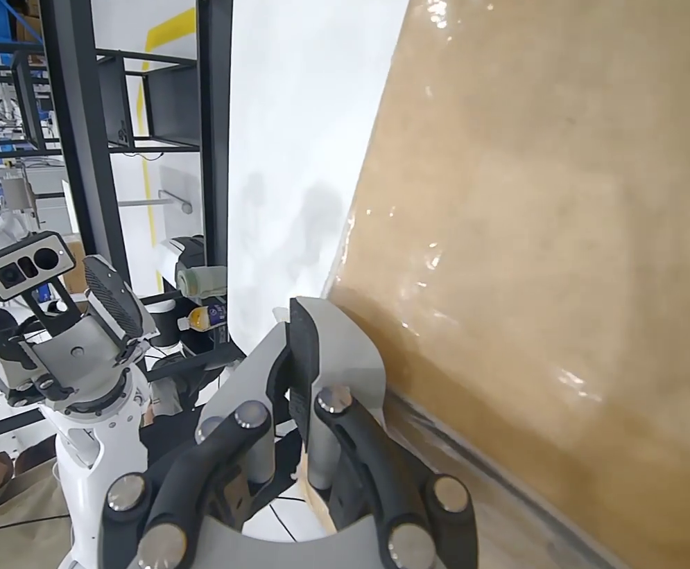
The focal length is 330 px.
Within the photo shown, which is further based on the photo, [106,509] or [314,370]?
[314,370]

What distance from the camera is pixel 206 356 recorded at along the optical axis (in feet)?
2.347

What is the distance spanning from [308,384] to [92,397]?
243 mm

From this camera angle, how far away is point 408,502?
0.201 ft

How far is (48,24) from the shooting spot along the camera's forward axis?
49.6 cm

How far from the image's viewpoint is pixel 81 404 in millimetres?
248

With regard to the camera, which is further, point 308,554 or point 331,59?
point 331,59

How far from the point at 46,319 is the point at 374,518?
285 mm

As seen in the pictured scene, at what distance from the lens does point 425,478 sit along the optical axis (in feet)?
0.232

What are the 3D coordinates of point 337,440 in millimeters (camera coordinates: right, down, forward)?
(-2, 35, 74)

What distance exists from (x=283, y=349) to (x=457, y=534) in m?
0.064

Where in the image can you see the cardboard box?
(564, 215)

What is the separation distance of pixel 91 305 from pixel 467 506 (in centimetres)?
26.2

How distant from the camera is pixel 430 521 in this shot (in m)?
0.063

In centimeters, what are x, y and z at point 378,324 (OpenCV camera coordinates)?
(1.0, 1.4, 11.3)

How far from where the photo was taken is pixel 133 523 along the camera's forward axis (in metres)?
0.057

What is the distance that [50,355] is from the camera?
7.79 inches

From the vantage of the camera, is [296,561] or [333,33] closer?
[296,561]
